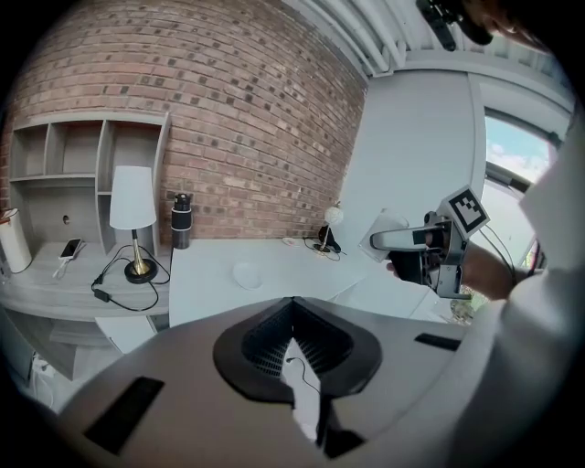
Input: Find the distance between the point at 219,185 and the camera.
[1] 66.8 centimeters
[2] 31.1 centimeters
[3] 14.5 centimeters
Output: [1]
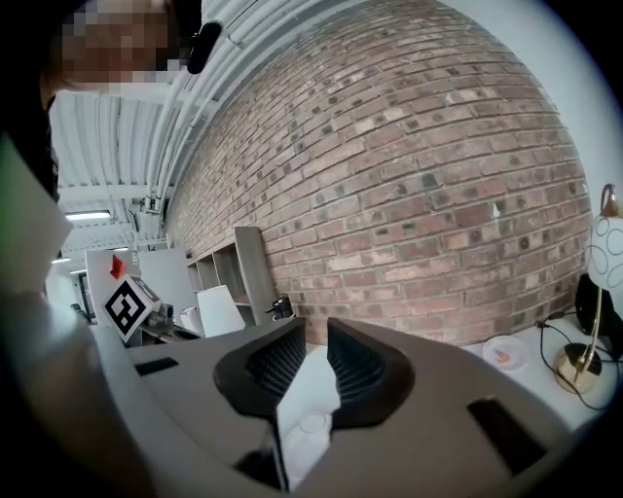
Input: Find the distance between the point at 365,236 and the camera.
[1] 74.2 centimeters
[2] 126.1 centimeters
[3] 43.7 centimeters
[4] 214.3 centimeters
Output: [3]
